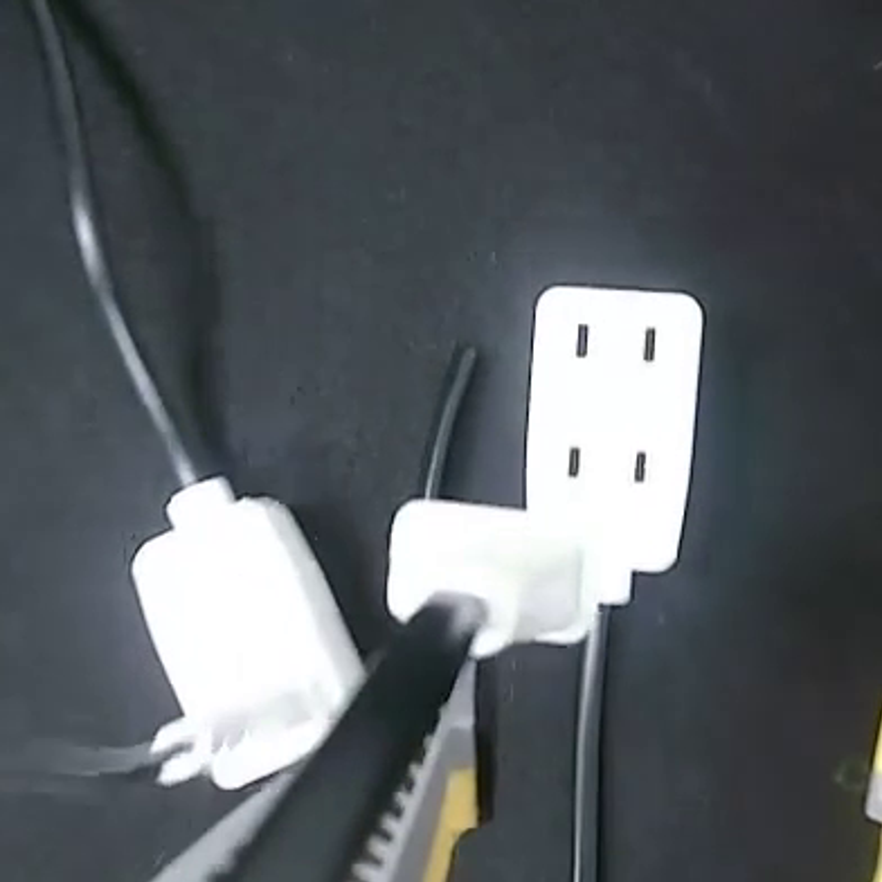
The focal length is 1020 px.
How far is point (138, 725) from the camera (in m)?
0.21
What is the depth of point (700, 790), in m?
0.20
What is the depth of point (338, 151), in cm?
19.6
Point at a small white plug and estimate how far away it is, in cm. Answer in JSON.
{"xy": [239, 608], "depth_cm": 18.4}
